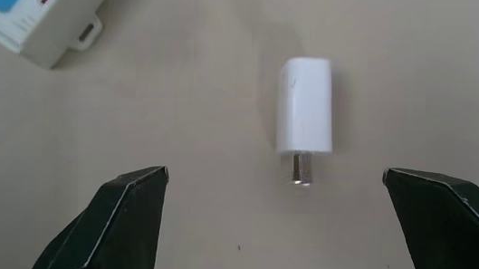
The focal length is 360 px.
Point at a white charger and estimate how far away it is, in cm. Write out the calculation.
Position in the image: (304, 96)
Opposite edges: (304, 57), (304, 185)
Apparent span = 185 - 57 = 128 px
Physical span ≈ 7.0 cm
Distance = focal length × physical span / apparent span = 360 × 7.0 / 128 = 19.7 cm
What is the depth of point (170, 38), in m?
0.208
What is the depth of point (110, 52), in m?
0.204
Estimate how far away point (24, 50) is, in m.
0.168
